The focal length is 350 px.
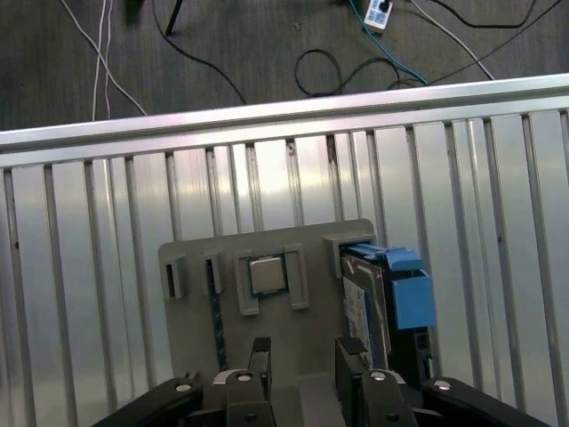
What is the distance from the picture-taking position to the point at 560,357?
0.349m

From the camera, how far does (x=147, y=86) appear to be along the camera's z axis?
3.957ft

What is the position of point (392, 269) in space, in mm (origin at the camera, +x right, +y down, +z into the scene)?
(58, 28, 186)

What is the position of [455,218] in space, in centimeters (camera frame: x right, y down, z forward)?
(17.4, 0.1, 35.2)

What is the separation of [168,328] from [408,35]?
127.8 centimetres

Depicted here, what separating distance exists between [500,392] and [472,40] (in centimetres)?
127.7

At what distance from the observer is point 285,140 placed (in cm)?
35.1

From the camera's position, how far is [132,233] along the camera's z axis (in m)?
0.346

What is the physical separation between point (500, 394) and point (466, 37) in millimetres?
1275

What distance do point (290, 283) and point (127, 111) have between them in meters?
1.112

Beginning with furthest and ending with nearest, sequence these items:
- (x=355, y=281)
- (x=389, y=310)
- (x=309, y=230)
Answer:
(x=309, y=230), (x=355, y=281), (x=389, y=310)

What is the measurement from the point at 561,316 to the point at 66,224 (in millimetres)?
500

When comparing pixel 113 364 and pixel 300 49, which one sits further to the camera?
pixel 300 49

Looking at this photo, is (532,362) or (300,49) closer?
(532,362)

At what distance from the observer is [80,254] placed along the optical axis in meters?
0.343

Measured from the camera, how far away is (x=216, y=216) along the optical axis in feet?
1.153

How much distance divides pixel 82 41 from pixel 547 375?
4.909ft

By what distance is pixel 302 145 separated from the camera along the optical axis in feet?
1.147

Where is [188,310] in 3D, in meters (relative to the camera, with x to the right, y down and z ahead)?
(-0.089, 0.089, 0.335)

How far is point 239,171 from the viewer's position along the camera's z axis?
0.347m

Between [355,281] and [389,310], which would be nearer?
[389,310]

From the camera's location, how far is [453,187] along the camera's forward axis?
355 mm

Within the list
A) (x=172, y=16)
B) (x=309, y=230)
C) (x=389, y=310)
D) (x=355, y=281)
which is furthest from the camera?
(x=172, y=16)
